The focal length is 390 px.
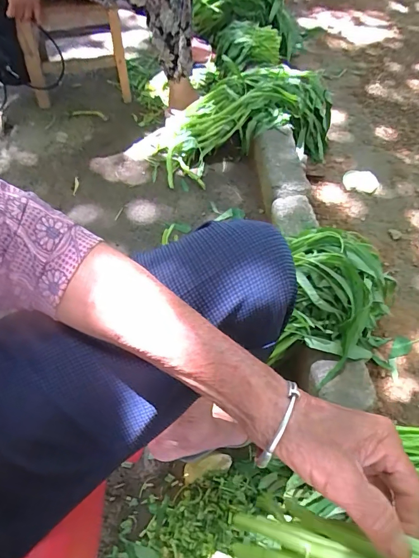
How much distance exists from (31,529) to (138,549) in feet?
1.121

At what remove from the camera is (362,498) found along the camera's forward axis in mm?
209

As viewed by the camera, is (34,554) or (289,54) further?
(289,54)

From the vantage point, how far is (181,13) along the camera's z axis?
1.045 meters

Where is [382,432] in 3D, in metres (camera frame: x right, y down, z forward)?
(0.108, 0.096, 0.234)

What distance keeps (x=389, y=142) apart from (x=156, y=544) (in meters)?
1.242

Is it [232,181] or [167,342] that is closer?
[167,342]

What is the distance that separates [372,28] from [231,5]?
27.81 inches

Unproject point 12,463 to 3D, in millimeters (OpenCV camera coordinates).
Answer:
(-158, 149, 311)

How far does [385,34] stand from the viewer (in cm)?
171.6

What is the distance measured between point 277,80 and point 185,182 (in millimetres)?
355

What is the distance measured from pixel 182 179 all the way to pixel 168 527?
0.862 metres

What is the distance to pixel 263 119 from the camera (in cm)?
106.7

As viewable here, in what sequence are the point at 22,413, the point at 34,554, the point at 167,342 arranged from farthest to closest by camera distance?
the point at 34,554 → the point at 22,413 → the point at 167,342

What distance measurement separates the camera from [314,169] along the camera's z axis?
1142 millimetres

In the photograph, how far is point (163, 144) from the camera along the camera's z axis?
120.6 centimetres

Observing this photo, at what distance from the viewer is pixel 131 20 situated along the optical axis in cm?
167.3

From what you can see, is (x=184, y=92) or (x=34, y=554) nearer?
(x=34, y=554)

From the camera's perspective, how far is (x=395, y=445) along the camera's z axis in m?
0.236

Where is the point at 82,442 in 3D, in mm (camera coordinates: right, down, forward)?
(-107, 140, 329)

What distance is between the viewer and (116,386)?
0.323 metres

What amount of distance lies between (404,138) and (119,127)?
2.942 ft

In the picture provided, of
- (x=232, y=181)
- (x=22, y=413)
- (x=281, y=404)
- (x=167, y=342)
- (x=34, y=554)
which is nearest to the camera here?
(x=281, y=404)
